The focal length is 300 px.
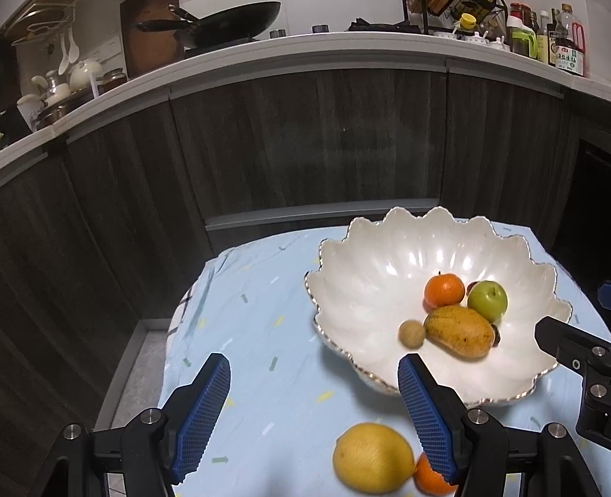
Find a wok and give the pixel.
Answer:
[220, 20]

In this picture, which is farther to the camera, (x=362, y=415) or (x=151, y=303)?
(x=151, y=303)

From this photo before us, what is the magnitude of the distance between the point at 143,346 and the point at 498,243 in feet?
3.591

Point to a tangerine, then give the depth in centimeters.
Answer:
[444, 289], 28.5 centimeters

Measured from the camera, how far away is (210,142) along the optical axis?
600mm

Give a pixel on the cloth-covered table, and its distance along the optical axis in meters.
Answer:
(249,320), 0.334 meters

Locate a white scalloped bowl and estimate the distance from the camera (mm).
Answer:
[366, 263], 360 mm

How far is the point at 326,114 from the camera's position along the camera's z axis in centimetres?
56.7

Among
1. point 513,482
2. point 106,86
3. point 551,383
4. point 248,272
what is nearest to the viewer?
point 513,482

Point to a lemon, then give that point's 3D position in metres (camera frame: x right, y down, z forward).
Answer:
(373, 458), at (0.045, 0.136, 0.154)

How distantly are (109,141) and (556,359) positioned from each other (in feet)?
2.728

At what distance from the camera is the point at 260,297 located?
1.201 feet

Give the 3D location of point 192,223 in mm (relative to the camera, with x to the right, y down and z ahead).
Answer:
(-286, -68, 712)

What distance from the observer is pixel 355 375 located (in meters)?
0.262

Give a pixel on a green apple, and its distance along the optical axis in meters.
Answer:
(488, 301), 0.260 meters

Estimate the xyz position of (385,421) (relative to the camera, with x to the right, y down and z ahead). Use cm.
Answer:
(7.0, 14.9, 21.8)

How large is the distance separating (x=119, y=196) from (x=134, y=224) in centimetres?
9.1

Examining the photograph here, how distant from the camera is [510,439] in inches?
2.22

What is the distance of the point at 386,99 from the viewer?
0.542 meters

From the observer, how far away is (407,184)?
64.7 cm

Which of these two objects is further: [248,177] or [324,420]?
[248,177]

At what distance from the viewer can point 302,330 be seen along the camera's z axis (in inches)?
12.42

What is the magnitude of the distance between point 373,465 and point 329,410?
0.281ft
